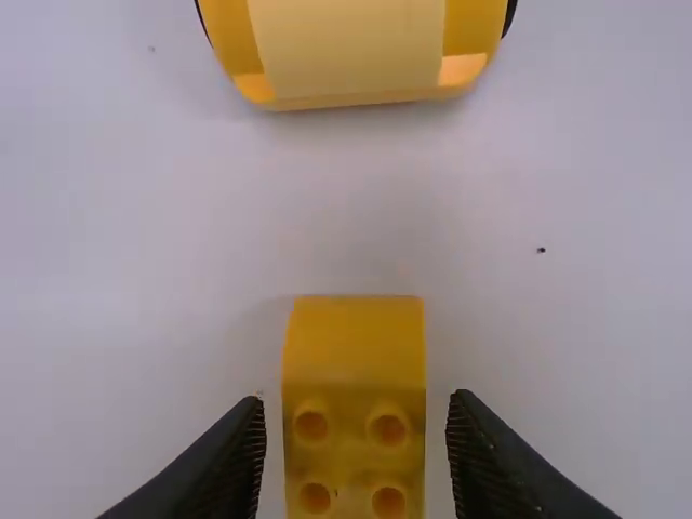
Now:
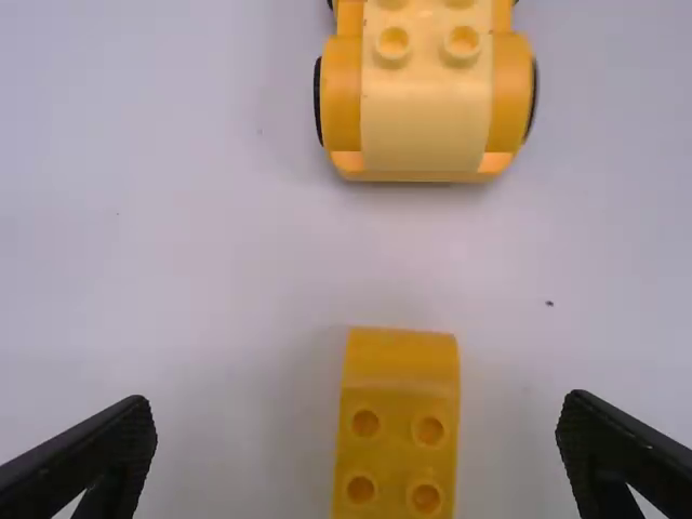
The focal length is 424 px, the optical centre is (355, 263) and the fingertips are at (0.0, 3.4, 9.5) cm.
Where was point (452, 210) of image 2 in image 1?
[414, 136]
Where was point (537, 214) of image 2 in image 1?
[525, 132]
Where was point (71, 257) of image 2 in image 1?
out of view
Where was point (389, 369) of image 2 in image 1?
[337, 358]
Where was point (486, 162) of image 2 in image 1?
[448, 70]
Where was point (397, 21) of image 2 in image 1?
out of view
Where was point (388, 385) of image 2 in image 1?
[336, 380]
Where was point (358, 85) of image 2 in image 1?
out of view
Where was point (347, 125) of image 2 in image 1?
[244, 39]
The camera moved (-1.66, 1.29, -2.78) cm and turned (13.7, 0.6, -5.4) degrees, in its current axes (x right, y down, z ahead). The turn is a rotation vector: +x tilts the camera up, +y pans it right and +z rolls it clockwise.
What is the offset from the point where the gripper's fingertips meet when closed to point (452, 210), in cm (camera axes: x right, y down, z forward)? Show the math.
In image 1: (414, 136)
Lens distortion: small
Without the rotation = (414, 136) rotated by (-13.7, -0.6, 5.4) degrees = (414, 247)
Parallax in x = 414 - 452 = -38 px
Pixels from centre = 414 - 355 = 59 px
Depth = (focal length * move right - pixels from centre * move ahead) / parallax = (424 * (-1.66) - 59 * (-2.78)) / (-38) = (-703.84 - (-164.02)) / (-38) = -539.82 / (-38) = 14.2 cm
Right of the camera = (x - centre x) * depth / focal length = (452 - 355) * 14.2 / 424 = 3.2 cm
Down from the camera = (y - centre y) * depth / focal length = (210 - 263) * 14.2 / 424 = -1.8 cm
From the fingertips = (right, down, depth) - fingertips = (3.2, -1.8, 14.2) - (0.0, 3.4, 9.5) = (3.2, -5.2, 4.7) cm
If I closed now, would that point be between the fingertips? no
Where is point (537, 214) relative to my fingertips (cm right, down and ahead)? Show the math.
In image 1: (525, 132)
Lens distortion: small
Without the rotation = (525, 132) rotated by (-13.7, -0.6, 5.4) degrees = (520, 253)
Parallax in y = 253 - 214 = 39 px
Pixels from centre = 253 - 263 = -10 px
Depth = (focal length * move down - pixels from centre * move ahead) / parallax = (424 * 1.29 - (-10) * (-2.78)) / 39 = (546.96 - 27.8) / 39 = 519.16 / 39 = 13.3 cm
Right of the camera = (x - centre x) * depth / focal length = (537 - 355) * 13.3 / 424 = 5.7 cm
Down from the camera = (y - centre y) * depth / focal length = (214 - 263) * 13.3 / 424 = -1.5 cm
From the fingertips = (right, down, depth) - fingertips = (5.7, -1.5, 13.3) - (0.0, 3.4, 9.5) = (5.7, -4.9, 3.8) cm
If I closed now, would that point be between the fingertips? no
